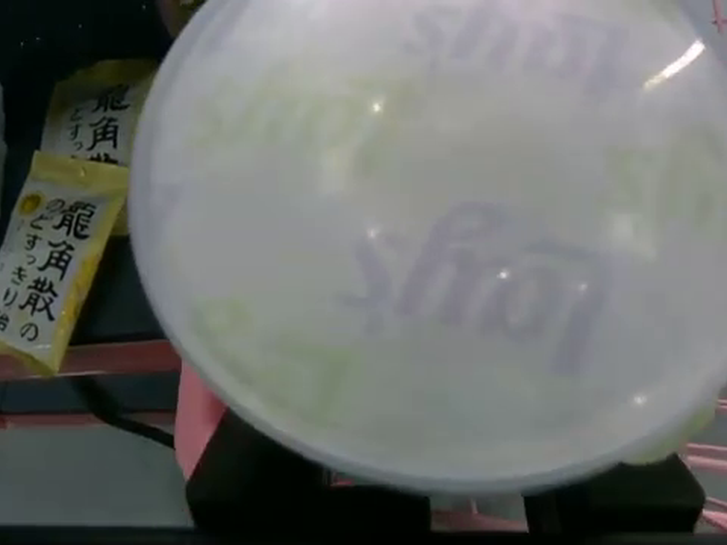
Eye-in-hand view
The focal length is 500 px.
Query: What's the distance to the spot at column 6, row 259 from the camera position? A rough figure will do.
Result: 46 cm
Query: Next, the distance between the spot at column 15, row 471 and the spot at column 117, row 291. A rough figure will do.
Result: 87 cm
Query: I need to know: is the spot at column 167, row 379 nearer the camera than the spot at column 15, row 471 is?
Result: yes
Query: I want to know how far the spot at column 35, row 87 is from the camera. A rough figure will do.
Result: 55 cm
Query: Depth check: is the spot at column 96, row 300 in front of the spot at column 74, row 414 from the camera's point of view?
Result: yes
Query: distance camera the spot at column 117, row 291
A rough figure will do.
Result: 45 cm
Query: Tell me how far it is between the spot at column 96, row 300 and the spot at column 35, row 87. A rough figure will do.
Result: 28 cm
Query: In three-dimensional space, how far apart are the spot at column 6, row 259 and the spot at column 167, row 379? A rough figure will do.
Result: 47 cm
